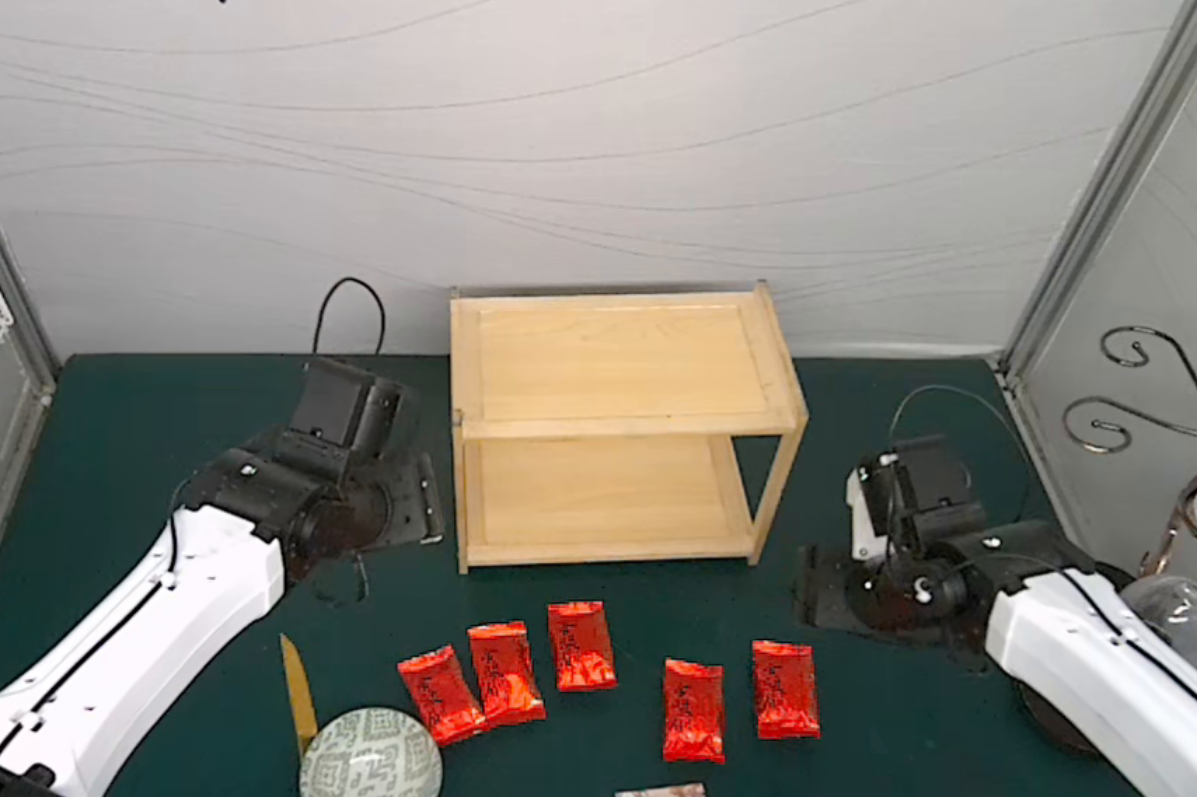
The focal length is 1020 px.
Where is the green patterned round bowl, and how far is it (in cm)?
(372, 775), 90.2 cm
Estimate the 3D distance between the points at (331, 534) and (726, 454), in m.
0.634
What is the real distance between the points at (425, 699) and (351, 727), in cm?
7.7
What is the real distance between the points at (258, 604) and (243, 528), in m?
0.043
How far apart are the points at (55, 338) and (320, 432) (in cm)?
73.9
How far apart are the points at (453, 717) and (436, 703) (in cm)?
2.0
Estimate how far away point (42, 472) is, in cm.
114.5
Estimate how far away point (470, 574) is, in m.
1.053
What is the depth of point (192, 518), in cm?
57.0
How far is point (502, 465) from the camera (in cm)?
111.3
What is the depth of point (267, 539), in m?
0.563
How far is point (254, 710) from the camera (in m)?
0.948
